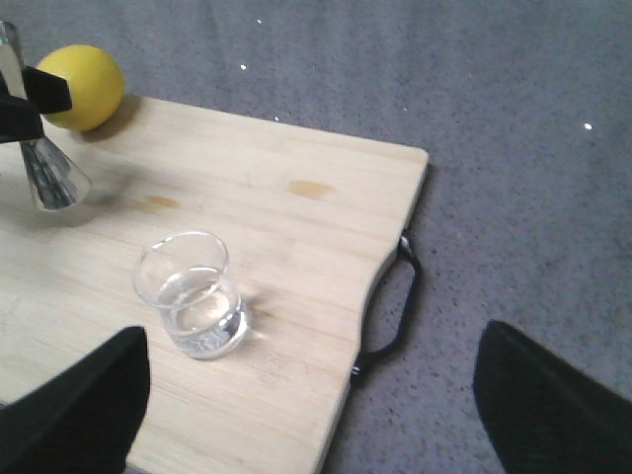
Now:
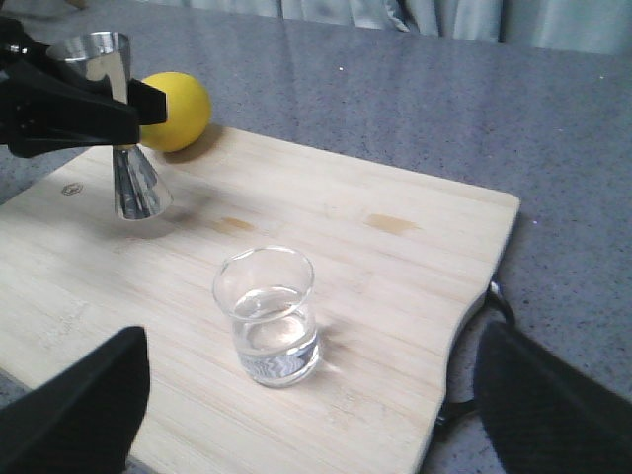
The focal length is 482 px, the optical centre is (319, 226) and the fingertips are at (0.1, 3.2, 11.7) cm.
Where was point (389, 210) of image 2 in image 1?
[308, 175]
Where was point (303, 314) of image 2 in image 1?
[226, 290]
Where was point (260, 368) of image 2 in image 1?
[190, 346]
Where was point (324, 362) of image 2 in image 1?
[252, 331]
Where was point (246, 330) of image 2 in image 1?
[174, 313]
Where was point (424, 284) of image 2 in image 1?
[341, 246]
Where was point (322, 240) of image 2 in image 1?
[246, 211]
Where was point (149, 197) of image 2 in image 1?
[66, 186]
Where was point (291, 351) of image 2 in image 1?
[221, 323]
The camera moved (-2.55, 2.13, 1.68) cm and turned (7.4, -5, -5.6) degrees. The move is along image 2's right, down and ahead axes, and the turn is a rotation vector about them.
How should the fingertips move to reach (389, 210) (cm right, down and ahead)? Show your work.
In image 1: (308, 175)
Lens distortion: small
With the camera's turn undone = (308, 175) rotated by (-7.4, 5, 5.6) degrees = (352, 239)
Parallax in x = 352 - 389 = -37 px
Pixels from centre = 352 - 319 = 33 px
Depth = (focal length × move right - pixels from centre × move ahead) / parallax = (482 × (-2.55) - 33 × 1.68) / (-37) = (-1229.1 - 55.44) / (-37) = -1284.54 / (-37) = 34.7 cm
Right of the camera = (x - centre x) × depth / focal length = (389 - 319) × 34.7 / 482 = 5.0 cm
Down from the camera = (y - centre y) × depth / focal length = (210 - 226) × 34.7 / 482 = -1.2 cm
Offset = (right, down, depth) - fingertips = (5.0, -1.2, 34.7) - (0.1, 3.2, 11.7) = (4.9, -4.4, 23.0) cm
Is that point where the fingertips would close? no
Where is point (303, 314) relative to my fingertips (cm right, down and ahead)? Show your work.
In image 1: (226, 290)
Lens distortion: small
With the camera's turn undone = (226, 290) rotated by (-7.4, 5, 5.6) degrees = (258, 346)
Parallax in x = 258 - 303 = -45 px
Pixels from centre = 258 - 319 = -61 px
Depth = (focal length × move right - pixels from centre × move ahead) / parallax = (482 × (-2.55) - (-61) × 1.68) / (-45) = (-1229.1 - (-102.48)) / (-45) = -1126.62 / (-45) = 25.0 cm
Right of the camera = (x - centre x) × depth / focal length = (303 - 319) × 25.0 / 482 = -0.8 cm
Down from the camera = (y - centre y) × depth / focal length = (314 - 226) × 25.0 / 482 = 4.6 cm
Offset = (right, down, depth) - fingertips = (-0.8, 4.6, 25.0) - (0.1, 3.2, 11.7) = (-0.9, 1.4, 13.3) cm
Is that point where the fingertips would close? no
